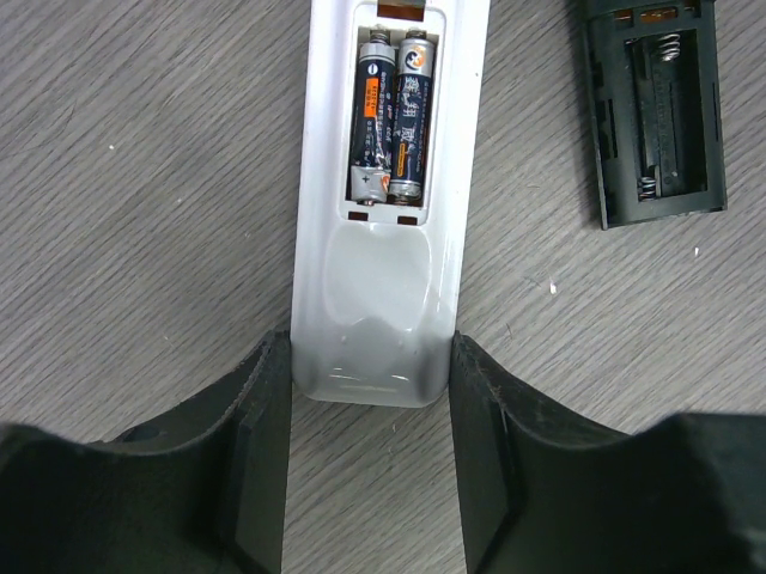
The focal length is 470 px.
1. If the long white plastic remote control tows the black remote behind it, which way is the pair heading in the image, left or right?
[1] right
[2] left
[2] left
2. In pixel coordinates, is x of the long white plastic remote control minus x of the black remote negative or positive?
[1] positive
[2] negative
[2] negative
